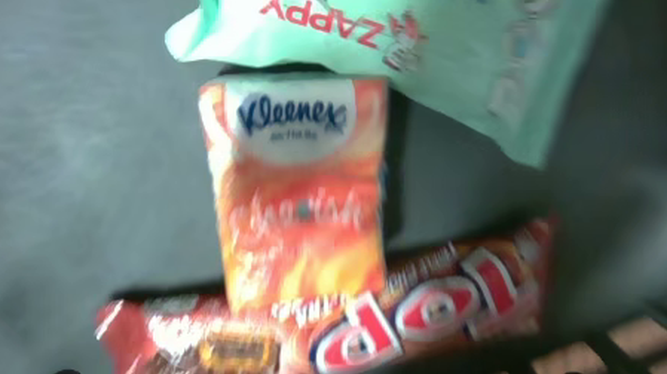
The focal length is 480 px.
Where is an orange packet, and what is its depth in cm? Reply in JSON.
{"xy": [296, 126], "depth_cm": 13.4}
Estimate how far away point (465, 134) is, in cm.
17.6
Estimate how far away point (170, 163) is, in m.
0.163
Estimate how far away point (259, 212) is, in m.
0.143
